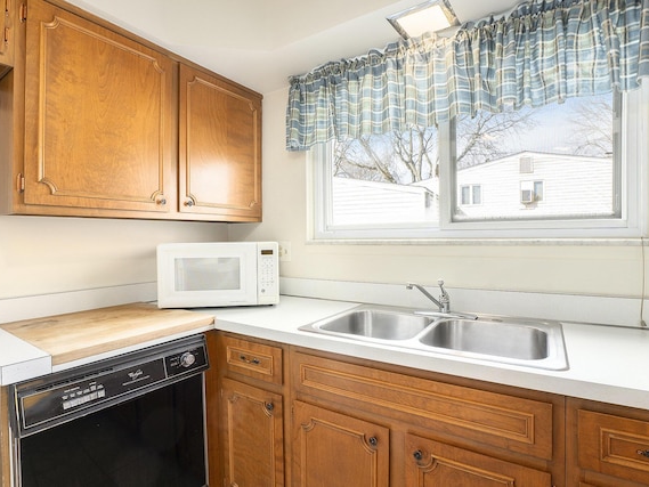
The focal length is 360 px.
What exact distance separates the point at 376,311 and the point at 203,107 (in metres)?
1.33

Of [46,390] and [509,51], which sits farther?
[509,51]

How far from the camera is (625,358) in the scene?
0.98 meters

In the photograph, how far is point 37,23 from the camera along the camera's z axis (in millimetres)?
1311

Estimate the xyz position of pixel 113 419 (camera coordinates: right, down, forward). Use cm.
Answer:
(-71, 59, 124)

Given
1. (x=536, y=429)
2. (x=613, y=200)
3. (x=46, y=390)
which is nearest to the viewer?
(x=536, y=429)

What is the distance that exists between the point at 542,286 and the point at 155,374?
1.53 meters

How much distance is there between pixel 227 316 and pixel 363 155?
110 cm

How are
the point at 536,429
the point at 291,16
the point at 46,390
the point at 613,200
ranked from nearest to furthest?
the point at 536,429
the point at 46,390
the point at 613,200
the point at 291,16

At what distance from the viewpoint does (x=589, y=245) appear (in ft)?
4.46

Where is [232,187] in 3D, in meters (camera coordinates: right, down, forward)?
(-0.51, -0.31, 2.04)

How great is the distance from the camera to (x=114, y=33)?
1.52 metres

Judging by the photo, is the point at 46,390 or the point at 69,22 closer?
the point at 46,390

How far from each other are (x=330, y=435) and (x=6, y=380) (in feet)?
3.17

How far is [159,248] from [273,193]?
29.3 inches

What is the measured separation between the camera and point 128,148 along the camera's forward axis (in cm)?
157

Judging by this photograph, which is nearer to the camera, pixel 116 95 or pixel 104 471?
pixel 104 471

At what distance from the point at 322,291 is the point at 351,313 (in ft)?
1.21

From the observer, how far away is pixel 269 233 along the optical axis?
2239 mm

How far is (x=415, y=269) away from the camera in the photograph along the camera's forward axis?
1.73 meters

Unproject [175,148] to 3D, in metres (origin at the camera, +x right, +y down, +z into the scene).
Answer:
(-0.71, -0.45, 1.76)

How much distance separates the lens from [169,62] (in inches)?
67.6

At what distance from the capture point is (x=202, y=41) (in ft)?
5.45
